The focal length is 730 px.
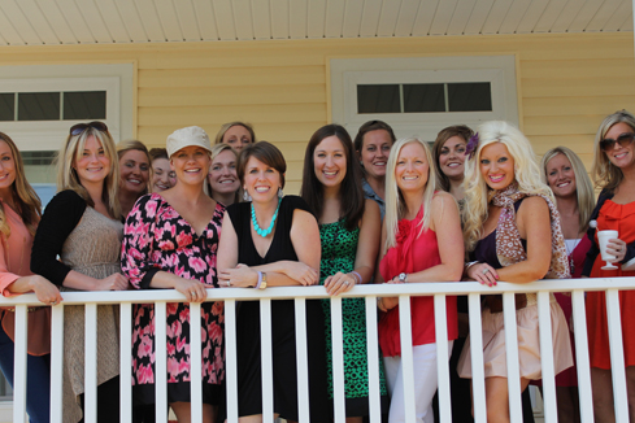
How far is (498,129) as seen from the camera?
10.2 ft

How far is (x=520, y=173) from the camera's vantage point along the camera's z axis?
9.97 ft

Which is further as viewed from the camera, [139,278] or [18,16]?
[18,16]

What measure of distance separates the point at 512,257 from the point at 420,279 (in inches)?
15.0

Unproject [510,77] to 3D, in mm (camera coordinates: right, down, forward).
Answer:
(1468, -1019, 5551)

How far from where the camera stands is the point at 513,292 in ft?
9.45

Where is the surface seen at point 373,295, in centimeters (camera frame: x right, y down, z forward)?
(22, 33, 288)

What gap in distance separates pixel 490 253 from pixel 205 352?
1261 mm

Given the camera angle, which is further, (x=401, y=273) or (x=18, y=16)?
(x=18, y=16)

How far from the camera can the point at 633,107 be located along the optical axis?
557cm

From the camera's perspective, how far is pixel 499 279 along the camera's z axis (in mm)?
2883

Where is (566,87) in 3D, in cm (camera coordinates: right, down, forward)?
(189, -94, 555)

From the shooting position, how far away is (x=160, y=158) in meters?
4.35

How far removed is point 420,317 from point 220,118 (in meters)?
2.94

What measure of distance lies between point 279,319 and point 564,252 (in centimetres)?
121

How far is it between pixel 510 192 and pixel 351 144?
761 millimetres

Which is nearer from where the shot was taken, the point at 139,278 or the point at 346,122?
the point at 139,278

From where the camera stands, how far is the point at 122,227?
335 centimetres

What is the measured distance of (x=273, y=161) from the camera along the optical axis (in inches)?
122

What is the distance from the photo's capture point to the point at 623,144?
347cm

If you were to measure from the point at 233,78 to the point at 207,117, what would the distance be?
36 cm
